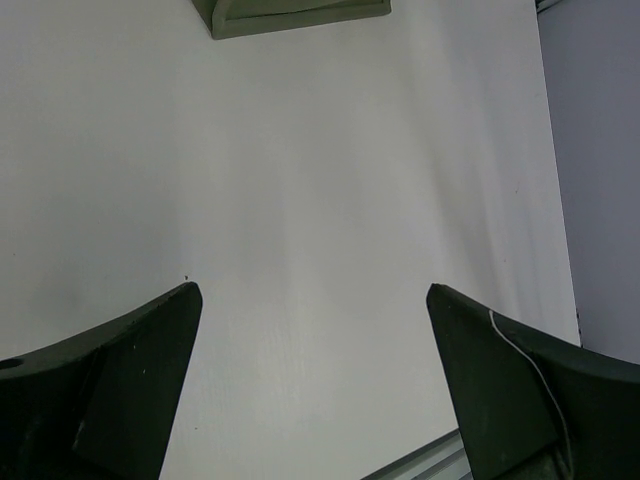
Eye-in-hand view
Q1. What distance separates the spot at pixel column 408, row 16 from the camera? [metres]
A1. 0.471

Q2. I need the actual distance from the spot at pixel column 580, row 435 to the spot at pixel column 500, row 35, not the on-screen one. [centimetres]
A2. 72.1

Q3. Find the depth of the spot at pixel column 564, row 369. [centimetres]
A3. 7.2

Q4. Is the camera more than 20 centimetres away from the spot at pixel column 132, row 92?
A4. yes

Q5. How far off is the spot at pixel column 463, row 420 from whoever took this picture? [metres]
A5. 0.116

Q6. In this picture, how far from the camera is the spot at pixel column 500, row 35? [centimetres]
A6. 63.0

